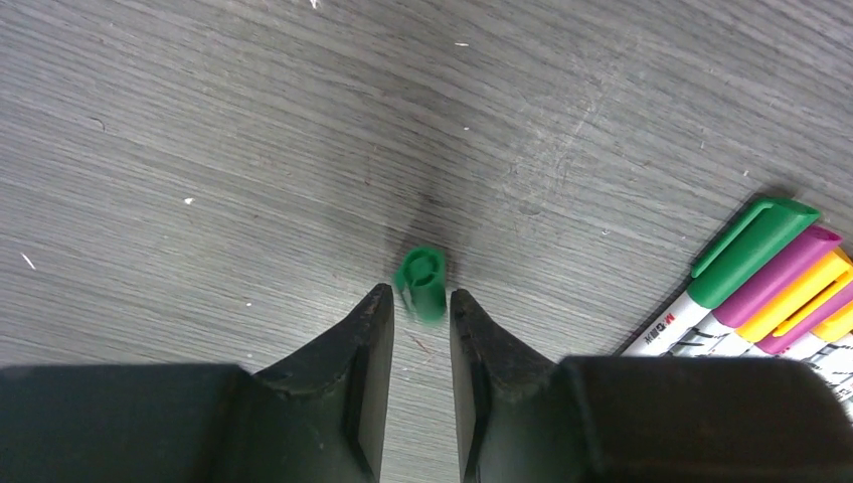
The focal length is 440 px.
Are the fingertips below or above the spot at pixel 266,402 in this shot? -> above
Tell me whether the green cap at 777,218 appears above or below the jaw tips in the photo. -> above
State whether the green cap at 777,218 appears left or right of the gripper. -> right
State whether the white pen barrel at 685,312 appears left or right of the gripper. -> right
